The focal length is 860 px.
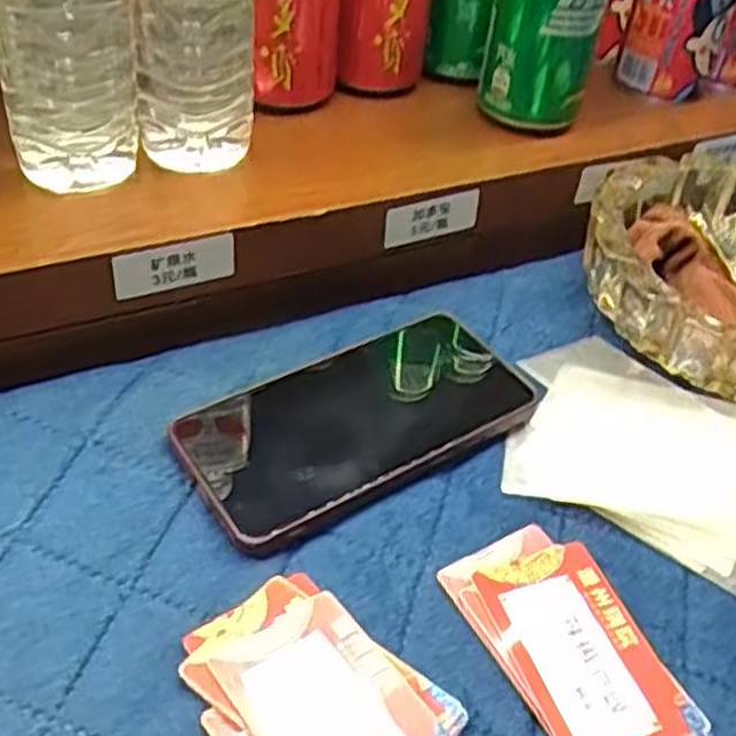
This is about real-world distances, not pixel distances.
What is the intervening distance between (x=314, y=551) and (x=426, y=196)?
8.29 inches

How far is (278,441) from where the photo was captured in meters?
0.75

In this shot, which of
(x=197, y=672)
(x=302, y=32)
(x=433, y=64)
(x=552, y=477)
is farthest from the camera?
(x=433, y=64)

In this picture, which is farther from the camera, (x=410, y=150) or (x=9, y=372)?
(x=410, y=150)

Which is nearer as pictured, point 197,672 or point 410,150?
point 197,672

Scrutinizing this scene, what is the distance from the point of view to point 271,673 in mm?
306

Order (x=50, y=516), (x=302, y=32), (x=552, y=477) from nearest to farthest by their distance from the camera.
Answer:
(x=50, y=516) < (x=552, y=477) < (x=302, y=32)

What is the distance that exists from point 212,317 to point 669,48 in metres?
0.35

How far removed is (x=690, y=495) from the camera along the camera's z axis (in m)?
0.38

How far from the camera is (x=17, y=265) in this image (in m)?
0.39

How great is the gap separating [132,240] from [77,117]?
7.2 cm

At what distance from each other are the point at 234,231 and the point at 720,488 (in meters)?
0.26

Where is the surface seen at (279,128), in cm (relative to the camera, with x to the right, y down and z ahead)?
(-5.2, -14.1, 49.7)

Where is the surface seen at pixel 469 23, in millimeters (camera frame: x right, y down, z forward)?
(65, -222, 542)

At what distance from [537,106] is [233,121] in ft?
0.65

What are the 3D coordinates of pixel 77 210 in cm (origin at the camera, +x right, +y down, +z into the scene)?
(-14.2, -7.7, 41.6)

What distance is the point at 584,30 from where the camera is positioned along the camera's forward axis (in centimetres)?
48.0

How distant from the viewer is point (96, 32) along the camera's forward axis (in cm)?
39.8

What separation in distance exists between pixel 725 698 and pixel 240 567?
0.19m

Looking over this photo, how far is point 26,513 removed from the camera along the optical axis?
0.35m

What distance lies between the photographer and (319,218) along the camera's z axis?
1.455 feet

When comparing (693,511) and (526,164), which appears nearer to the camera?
(693,511)

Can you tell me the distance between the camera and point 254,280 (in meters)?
0.45
